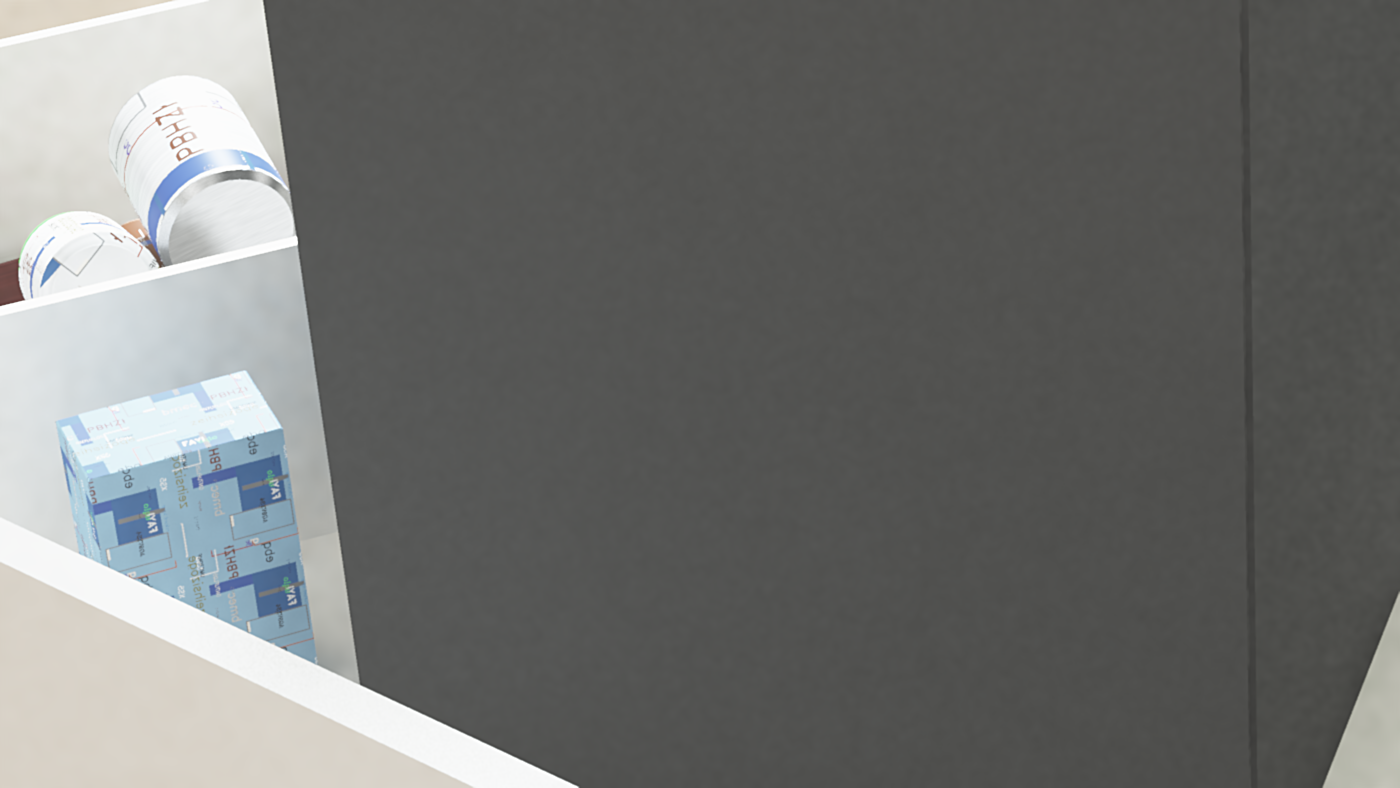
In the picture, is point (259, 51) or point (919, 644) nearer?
point (919, 644)

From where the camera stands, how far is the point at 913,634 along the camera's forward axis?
6.099 feet

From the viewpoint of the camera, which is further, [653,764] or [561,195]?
[653,764]

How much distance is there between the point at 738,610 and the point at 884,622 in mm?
67

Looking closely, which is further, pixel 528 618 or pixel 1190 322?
pixel 528 618

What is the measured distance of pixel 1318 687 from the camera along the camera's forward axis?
1944mm

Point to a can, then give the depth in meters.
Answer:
[197, 172], 2.199 meters

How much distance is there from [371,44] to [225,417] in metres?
0.29

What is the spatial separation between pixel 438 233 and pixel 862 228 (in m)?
0.19

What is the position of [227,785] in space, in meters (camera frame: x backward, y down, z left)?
(-1.567, 0.142, 0.171)

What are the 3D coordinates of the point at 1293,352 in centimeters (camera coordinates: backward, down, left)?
(-180.6, -1.7, -24.7)

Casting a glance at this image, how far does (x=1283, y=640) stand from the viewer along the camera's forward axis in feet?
6.09

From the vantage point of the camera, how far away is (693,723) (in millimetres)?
1928

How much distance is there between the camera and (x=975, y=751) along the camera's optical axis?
6.169ft

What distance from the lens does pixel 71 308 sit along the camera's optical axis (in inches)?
83.34

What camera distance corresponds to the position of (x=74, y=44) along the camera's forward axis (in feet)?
7.79

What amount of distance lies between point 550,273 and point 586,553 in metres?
0.14

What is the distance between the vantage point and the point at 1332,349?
188.3 centimetres
